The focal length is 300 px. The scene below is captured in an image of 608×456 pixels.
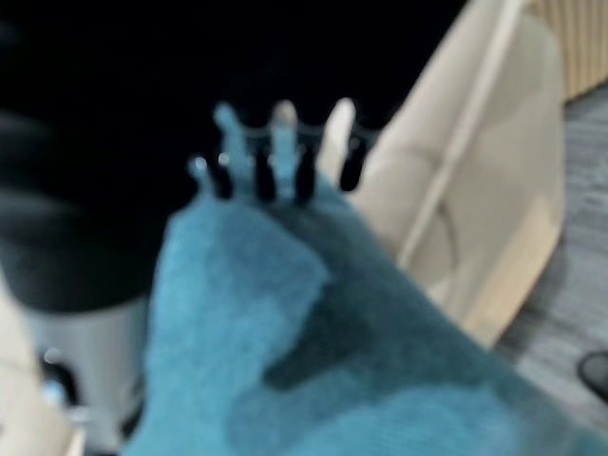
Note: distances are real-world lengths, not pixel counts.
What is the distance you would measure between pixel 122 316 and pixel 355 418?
0.068 meters

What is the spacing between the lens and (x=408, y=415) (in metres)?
0.076

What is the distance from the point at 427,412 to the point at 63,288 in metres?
0.094

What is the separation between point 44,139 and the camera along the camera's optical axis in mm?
53

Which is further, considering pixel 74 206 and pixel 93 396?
pixel 93 396

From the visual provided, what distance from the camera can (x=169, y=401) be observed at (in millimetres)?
105

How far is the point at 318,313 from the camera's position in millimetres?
99

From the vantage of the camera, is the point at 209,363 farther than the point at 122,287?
Yes

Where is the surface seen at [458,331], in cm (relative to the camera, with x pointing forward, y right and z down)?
(9.4, 5.3, 2.8)

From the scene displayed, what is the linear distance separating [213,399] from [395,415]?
5.6 centimetres

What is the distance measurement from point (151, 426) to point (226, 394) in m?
0.033

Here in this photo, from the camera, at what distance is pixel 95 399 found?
0.089 metres

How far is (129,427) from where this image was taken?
9.9cm

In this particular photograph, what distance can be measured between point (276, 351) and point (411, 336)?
0.042 metres

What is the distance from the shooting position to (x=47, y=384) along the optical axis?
85mm

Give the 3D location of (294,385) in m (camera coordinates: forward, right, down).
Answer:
(0.090, 0.001, 0.043)

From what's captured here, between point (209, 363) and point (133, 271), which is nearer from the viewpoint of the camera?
point (133, 271)

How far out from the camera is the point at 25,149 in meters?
0.053

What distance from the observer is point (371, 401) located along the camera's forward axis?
0.081 metres

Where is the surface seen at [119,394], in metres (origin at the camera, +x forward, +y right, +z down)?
(0.092, -0.052, 0.046)
